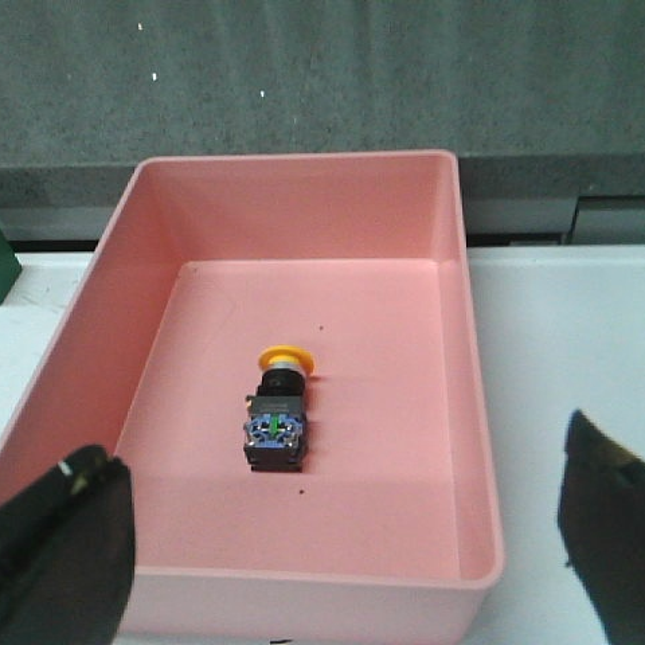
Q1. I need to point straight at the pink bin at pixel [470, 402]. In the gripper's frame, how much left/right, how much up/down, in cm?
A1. Move the gripper 6.8 cm to the right and 9.2 cm down.

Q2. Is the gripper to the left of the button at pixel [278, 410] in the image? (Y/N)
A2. N

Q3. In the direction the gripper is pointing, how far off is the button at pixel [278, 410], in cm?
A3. The button at pixel [278, 410] is 26.3 cm ahead.

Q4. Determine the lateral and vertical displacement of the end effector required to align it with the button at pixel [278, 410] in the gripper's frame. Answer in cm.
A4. In the tool frame, pointing the fingers straight at the button at pixel [278, 410] calls for a shift of 3.5 cm to the left and 13.3 cm down.

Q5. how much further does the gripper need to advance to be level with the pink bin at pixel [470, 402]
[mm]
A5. Looks like 199 mm.

